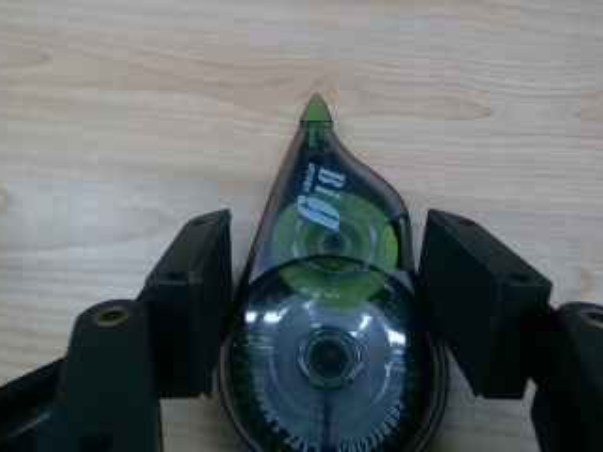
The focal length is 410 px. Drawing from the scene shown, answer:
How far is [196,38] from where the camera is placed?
158 millimetres

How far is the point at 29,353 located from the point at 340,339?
78 mm

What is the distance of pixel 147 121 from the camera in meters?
0.136

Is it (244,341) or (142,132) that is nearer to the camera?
(244,341)

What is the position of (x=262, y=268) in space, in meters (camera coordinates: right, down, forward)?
(-0.008, 0.009, 0.086)

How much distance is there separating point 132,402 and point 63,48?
0.514 feet

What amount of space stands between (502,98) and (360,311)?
0.105 meters

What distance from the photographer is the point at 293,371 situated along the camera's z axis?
0.252 ft

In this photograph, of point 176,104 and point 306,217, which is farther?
point 176,104

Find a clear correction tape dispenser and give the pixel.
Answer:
[325,319]

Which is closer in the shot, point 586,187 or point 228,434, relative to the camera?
point 228,434

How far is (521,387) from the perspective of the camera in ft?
0.237

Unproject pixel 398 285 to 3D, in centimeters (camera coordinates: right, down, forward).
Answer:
(2.0, 1.2, 8.6)

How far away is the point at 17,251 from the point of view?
112 mm

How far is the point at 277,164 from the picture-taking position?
128 millimetres

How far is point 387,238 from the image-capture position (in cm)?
9.0

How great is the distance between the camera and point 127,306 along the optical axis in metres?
0.066
